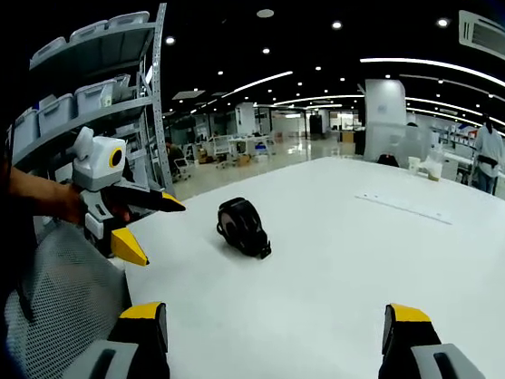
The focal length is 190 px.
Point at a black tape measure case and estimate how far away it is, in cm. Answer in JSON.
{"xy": [238, 218], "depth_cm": 30.1}
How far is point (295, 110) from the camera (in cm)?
493.4
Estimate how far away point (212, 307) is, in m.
0.215
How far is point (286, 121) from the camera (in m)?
5.001
